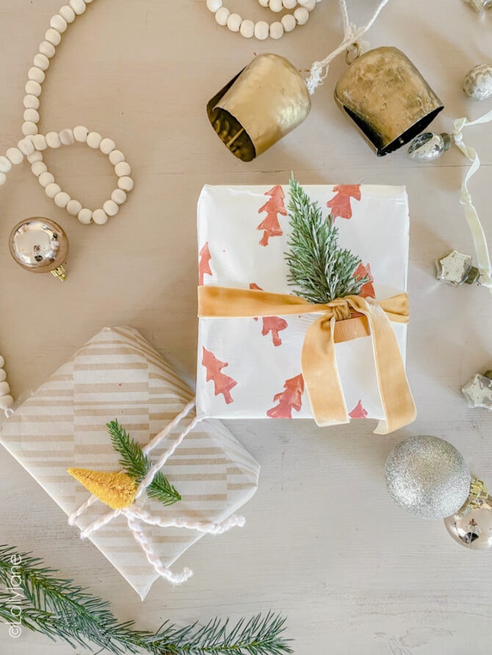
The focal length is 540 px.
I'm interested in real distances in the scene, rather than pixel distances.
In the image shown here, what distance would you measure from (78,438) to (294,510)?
0.33 m

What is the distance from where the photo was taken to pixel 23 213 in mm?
813

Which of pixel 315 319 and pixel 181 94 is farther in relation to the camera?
pixel 181 94

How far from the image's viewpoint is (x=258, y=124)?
704mm

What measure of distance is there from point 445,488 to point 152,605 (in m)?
0.46

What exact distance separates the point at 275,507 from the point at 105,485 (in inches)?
10.7

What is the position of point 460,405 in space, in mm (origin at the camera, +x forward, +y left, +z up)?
(797, -319, -116)

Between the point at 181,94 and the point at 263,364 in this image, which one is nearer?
the point at 263,364

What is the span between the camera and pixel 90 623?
0.75 meters

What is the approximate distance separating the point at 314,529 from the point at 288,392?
260mm

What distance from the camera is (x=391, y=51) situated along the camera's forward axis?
0.72 meters

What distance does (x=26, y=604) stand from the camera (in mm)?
763

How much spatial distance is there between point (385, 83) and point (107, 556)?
2.38ft

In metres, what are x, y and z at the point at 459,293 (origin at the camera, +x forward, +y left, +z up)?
(0.80, -0.32, 0.05)

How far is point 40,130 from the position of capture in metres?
0.82

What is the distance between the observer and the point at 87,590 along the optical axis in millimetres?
803

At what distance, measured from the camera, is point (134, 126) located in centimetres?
81

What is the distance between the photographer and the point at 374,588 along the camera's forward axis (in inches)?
31.4

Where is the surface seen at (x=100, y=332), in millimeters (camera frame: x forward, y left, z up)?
(731, 198, -7)

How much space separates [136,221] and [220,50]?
0.94ft

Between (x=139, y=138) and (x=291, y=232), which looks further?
(x=139, y=138)
